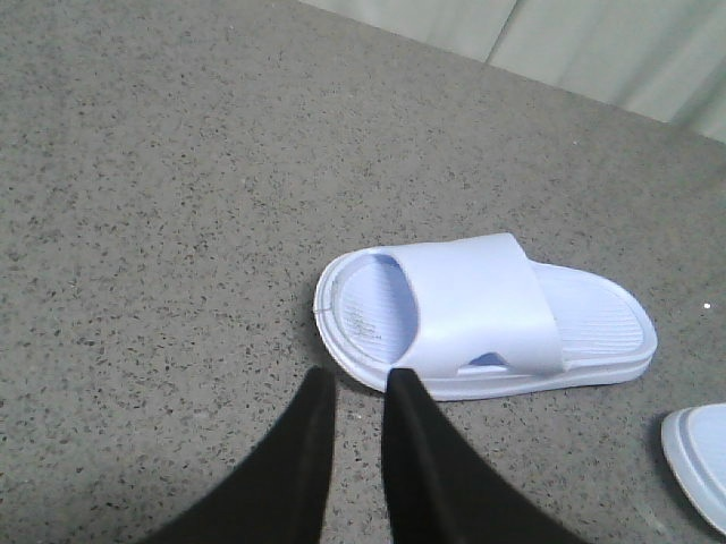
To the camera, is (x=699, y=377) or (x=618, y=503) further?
(x=699, y=377)

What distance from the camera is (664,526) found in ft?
1.031

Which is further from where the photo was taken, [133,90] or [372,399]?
[133,90]

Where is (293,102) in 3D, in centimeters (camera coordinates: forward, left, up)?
(44.6, 5.6, 11.7)

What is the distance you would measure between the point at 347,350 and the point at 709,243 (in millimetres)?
432

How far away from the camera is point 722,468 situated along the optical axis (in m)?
0.324

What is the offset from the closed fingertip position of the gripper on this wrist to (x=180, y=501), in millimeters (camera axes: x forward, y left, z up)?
(120, 76, -73)

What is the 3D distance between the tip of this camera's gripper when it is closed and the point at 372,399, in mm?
190

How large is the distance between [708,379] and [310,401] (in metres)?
0.413

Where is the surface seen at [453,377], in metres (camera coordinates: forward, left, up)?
(0.298, -0.048, -0.069)

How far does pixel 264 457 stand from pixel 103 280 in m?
0.242

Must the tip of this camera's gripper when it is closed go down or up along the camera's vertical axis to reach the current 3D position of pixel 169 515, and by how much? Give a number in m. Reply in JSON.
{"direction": "down", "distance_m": 0.076}

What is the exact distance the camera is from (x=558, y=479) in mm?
309

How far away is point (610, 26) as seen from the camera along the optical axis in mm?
615

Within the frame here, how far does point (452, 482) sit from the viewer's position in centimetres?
7.4

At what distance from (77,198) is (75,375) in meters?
0.109

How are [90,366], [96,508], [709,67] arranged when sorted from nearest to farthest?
[96,508] < [90,366] < [709,67]

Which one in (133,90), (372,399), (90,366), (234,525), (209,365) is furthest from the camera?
(133,90)

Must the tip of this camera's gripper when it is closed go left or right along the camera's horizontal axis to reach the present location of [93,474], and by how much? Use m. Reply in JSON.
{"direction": "left", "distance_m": 0.110}

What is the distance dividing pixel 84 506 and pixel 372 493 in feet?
0.406

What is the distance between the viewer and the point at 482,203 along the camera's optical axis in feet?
1.477

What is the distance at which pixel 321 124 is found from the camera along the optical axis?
441mm

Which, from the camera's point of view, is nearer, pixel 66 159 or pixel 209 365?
pixel 209 365

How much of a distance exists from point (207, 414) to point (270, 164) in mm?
186

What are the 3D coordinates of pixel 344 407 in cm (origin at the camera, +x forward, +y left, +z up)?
(29.1, 1.0, -8.2)

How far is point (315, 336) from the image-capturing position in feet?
1.029

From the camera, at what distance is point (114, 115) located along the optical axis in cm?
36.6
